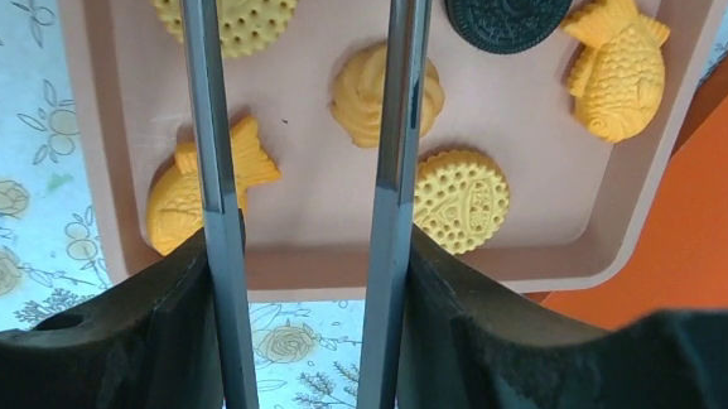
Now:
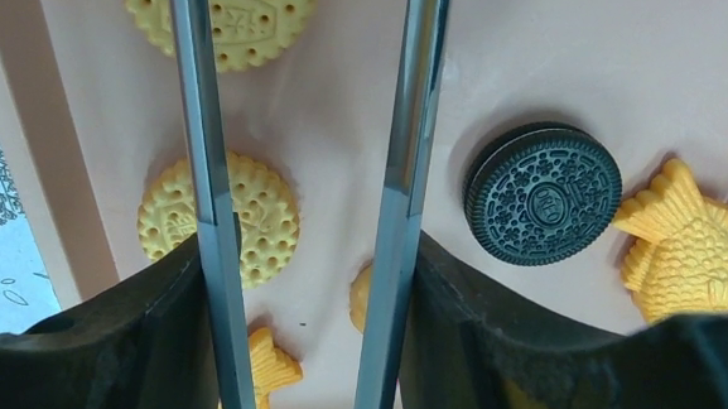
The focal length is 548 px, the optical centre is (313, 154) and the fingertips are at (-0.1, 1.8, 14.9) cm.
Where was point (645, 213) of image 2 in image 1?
[590, 18]
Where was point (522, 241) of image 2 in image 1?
[493, 25]
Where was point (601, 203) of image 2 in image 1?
out of view
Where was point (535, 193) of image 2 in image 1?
out of view
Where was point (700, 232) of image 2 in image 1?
[634, 37]
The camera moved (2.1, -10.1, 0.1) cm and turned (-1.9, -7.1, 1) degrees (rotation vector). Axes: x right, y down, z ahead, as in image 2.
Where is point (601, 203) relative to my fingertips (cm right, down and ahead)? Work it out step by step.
Match in image 1: out of view, so can't triangulate
Depth by eye ≈ 16.5 cm
Right of the camera = (x - centre x) * depth / focal length = (601 - 313) * 16.5 / 548 = 8.7 cm
Down from the camera = (y - centre y) * depth / focal length = (203 - 154) * 16.5 / 548 = 1.5 cm
From the fingertips = (right, down, depth) - fingertips = (8.7, 1.5, 16.5) - (-0.1, 1.8, 14.9) = (8.8, -0.3, 1.6) cm
If I closed now, would that point be between the fingertips? no
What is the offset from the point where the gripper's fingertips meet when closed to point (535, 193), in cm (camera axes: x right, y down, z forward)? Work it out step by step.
Match in image 1: out of view, so can't triangulate
Depth by eye ≈ 16.3 cm
Right of the camera = (x - centre x) * depth / focal length = (535 - 313) * 16.3 / 548 = 6.6 cm
Down from the camera = (y - centre y) * depth / focal length = (193 - 154) * 16.3 / 548 = 1.2 cm
From the fingertips = (right, down, depth) - fingertips = (6.6, 1.2, 16.3) - (-0.1, 1.8, 14.9) = (6.7, -0.6, 1.4) cm
If I closed now, would that point be between the fingertips? no
